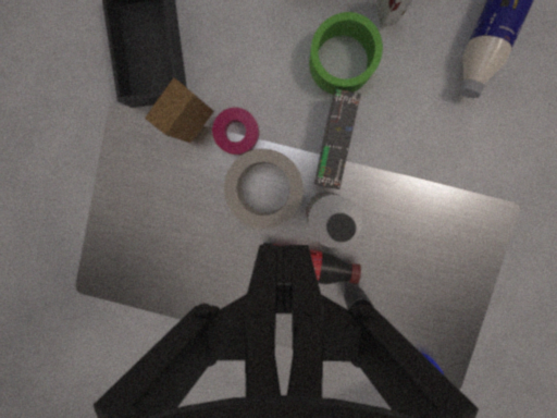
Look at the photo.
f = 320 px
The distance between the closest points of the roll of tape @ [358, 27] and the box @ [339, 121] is 0.7 cm.
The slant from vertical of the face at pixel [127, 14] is 90 deg.
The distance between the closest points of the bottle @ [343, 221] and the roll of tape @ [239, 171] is 1.2 cm.
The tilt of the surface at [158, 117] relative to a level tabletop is 0 deg.
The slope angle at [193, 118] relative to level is 90 deg.
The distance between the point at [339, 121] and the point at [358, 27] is 13.3 cm.
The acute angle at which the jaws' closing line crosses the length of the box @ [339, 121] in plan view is 79 deg.
